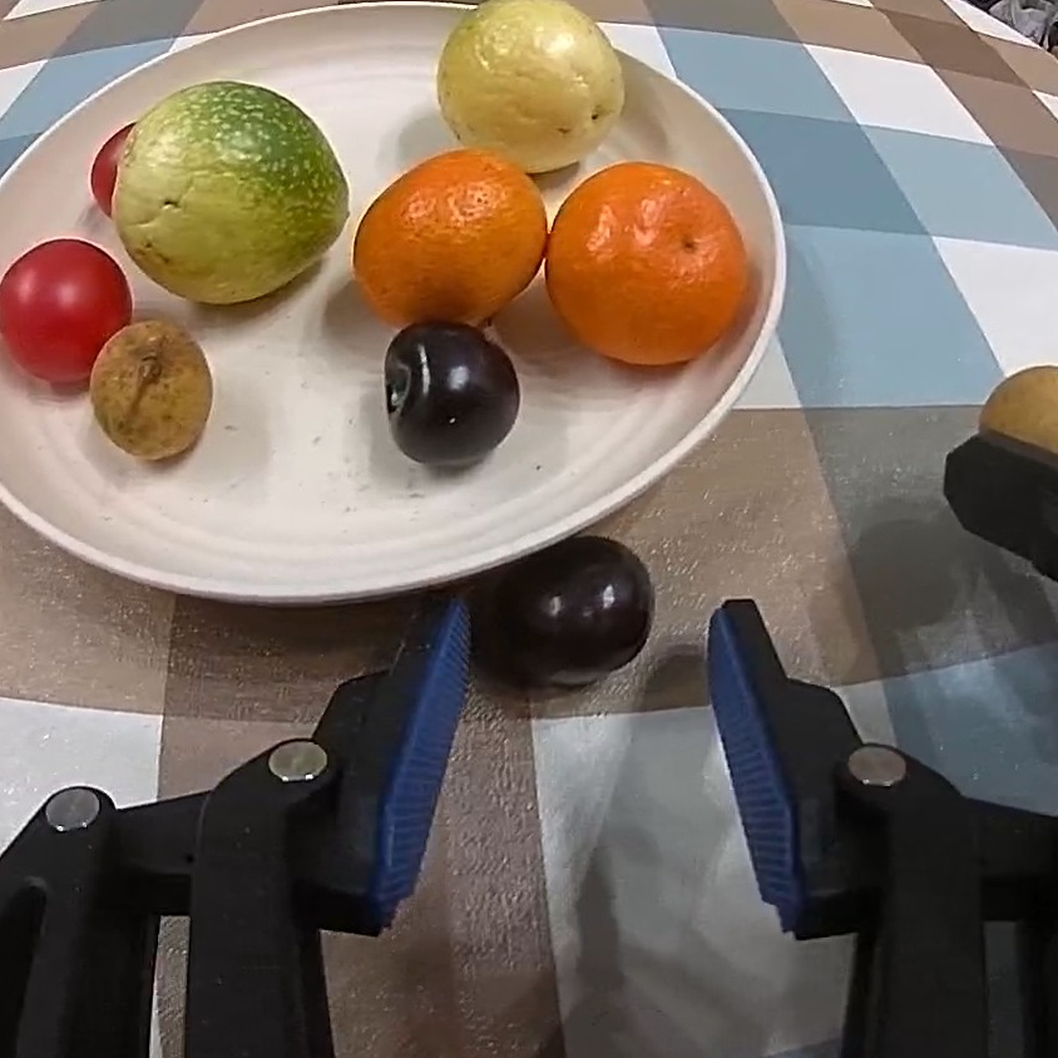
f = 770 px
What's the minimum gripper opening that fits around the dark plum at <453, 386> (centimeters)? about 2.7 cm
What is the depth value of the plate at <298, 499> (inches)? about 6.0 in
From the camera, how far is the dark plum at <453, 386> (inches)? about 5.8 in
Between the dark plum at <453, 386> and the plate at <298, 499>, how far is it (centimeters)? about 4.2 cm
